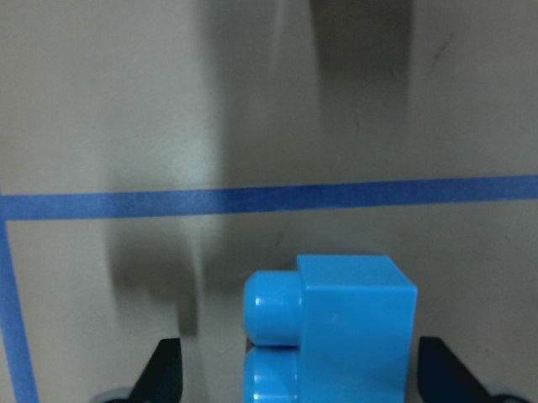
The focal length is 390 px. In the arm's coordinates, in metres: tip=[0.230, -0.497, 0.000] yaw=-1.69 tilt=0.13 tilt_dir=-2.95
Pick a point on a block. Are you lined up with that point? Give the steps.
Block: at (336, 336)
Going straight down, the gripper lands at: (301, 342)
Error right in the image ≈ 0.007 m
Error up in the image ≈ 0.022 m
Image right, in the arm's axes = (cos(yaw), sin(yaw)) = (cos(-1.69), sin(-1.69)) = (-0.119, -0.993)
Image up, in the arm's axes = (-sin(yaw), cos(yaw)) = (0.993, -0.119)
Move = error right × image right + error up × image up = 0.007 × (-0.119, -0.993) + 0.022 × (0.993, -0.119) = (0.021, -0.010) m
Goal = tip + move = (0.230, -0.497) + (0.021, -0.010) = (0.251, -0.507) m
Length of the move = √(0.021² + (-0.010)²) = 0.023 m
Lined up (within 0.02 m)? 0.023 ≥ 0.02, so no
